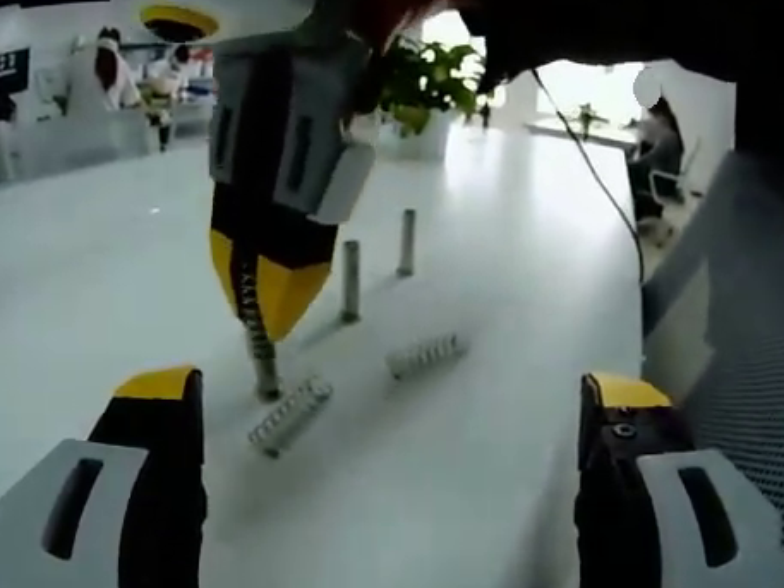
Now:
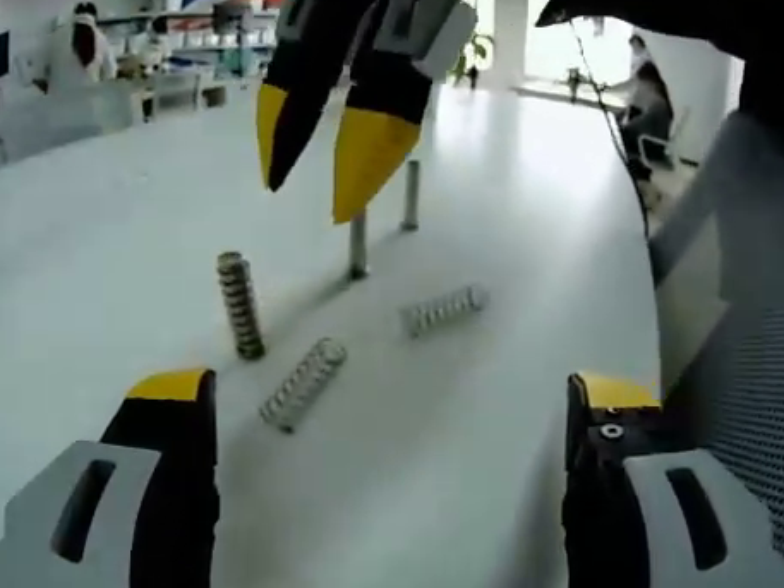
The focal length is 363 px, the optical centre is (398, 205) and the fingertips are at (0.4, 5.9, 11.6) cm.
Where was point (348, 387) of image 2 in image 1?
[334, 420]
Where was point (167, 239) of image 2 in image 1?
[176, 270]
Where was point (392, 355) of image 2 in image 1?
[377, 393]
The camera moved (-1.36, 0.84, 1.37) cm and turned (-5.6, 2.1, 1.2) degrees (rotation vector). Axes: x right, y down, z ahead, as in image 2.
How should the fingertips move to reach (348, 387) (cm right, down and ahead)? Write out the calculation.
Match in image 1: (334, 420)
Lens distortion: too large to triangulate
Estimated depth: about 15.3 cm
Right of the camera: about -2.4 cm
Down from the camera: about 8.5 cm
Offset = (right, down, depth) - fingertips = (-2.4, 8.5, 15.3) - (0.4, 5.9, 11.6) = (-2.8, 2.6, 3.7) cm
Would closing now pinch that exact spot? no
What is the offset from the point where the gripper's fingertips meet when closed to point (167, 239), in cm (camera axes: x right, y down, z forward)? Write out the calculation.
Match in image 1: (176, 270)
Lens distortion: too large to triangulate
Estimated depth: about 26.8 cm
Right of the camera: about -20.1 cm
Down from the camera: about 2.9 cm
Offset = (right, down, depth) - fingertips = (-20.1, 2.9, 26.8) - (0.4, 5.9, 11.6) = (-20.5, -3.0, 15.2) cm
Would closing now pinch that exact spot? no
